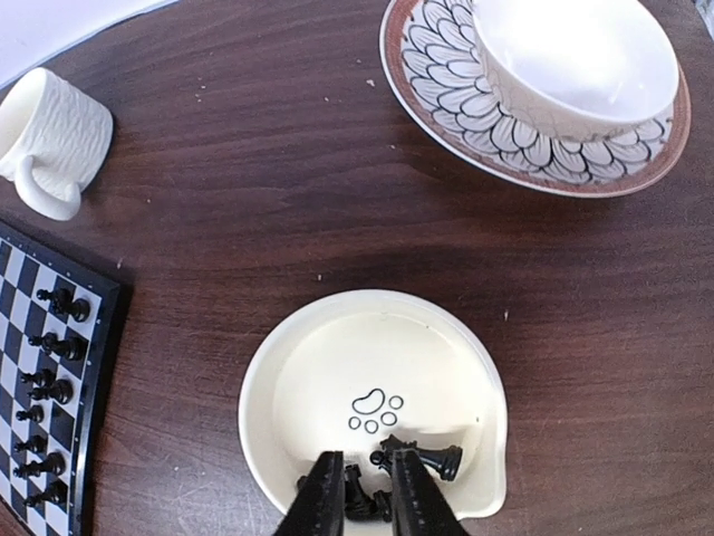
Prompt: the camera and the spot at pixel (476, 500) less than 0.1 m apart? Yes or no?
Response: no

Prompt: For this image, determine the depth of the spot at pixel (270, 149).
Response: 0.241 m

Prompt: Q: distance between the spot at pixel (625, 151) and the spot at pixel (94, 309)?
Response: 0.365 m

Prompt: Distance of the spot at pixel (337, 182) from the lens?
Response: 0.227 m

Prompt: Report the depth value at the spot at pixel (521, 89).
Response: 0.152 m

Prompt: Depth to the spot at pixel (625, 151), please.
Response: 0.184 m

